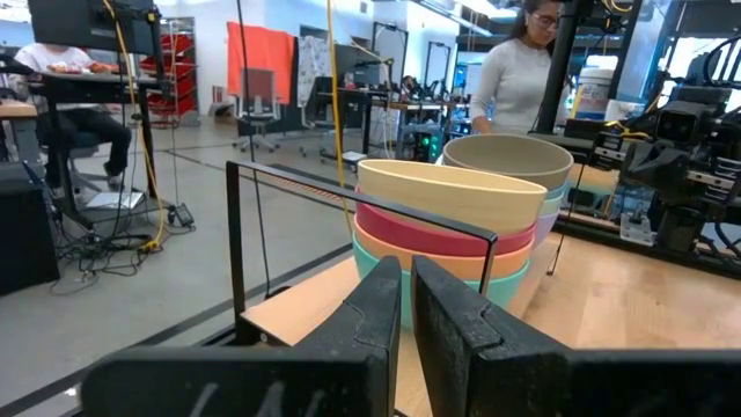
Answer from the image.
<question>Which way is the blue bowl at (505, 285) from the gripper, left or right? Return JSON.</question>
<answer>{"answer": "right"}</answer>
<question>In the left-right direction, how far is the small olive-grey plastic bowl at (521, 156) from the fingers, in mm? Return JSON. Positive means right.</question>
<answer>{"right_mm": 184}</answer>
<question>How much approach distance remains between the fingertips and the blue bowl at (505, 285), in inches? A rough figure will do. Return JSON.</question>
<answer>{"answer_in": 6}</answer>
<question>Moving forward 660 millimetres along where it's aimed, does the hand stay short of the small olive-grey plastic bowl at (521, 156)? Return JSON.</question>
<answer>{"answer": false}</answer>
